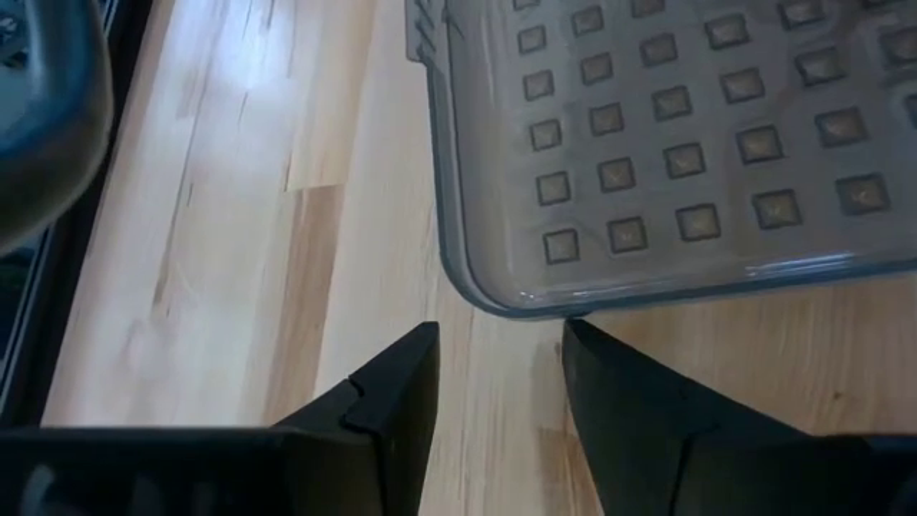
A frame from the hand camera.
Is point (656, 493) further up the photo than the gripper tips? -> No.
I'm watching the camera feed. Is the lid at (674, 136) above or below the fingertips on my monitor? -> The lid at (674, 136) appears above the fingertips in the frame.
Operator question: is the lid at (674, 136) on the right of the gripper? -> Yes.
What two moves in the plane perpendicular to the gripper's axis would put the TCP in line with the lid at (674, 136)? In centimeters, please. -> It's 4.6 centimeters to the right and 4.5 centimeters up.
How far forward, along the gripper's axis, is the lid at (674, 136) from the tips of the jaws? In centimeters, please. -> 3.0 centimeters more.
